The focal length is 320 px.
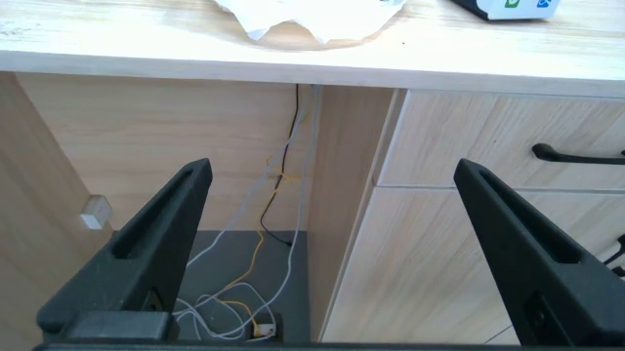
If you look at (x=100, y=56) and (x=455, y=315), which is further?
(x=455, y=315)

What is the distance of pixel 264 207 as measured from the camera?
42.78 inches

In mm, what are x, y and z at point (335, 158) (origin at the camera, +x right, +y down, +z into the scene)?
(46, -42, 591)

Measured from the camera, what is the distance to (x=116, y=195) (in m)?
1.021

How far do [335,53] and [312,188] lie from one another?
2.338 ft

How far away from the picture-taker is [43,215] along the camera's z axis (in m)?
0.798

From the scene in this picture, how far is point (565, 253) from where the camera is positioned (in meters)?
0.085

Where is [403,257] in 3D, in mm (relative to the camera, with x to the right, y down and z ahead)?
(146, 120, 502)

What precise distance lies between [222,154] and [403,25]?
0.681m

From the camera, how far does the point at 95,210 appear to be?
96.7 cm

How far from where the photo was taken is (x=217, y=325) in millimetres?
974

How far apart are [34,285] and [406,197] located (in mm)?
905

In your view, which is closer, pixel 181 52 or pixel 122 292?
pixel 122 292

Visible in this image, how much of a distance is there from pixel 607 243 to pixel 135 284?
781 mm

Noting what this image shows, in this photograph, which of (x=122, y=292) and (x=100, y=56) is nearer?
(x=122, y=292)

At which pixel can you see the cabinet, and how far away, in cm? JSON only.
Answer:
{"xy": [458, 146], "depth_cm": 35.2}

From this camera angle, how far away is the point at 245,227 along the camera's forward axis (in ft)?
3.836

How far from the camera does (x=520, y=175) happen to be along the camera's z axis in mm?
400
